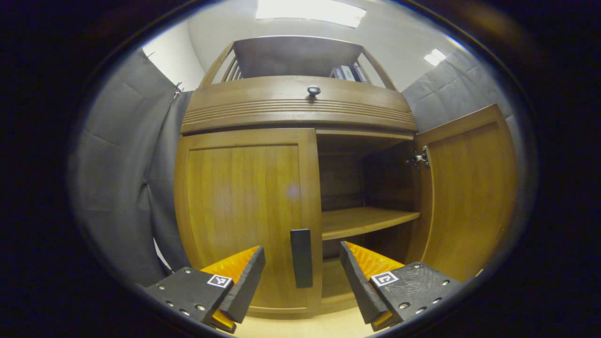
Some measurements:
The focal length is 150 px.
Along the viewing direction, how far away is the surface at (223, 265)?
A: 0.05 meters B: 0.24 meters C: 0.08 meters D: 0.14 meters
C
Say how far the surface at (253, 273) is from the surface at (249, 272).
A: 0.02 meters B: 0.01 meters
B
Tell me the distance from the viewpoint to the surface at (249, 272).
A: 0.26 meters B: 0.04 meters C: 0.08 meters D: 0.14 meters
C
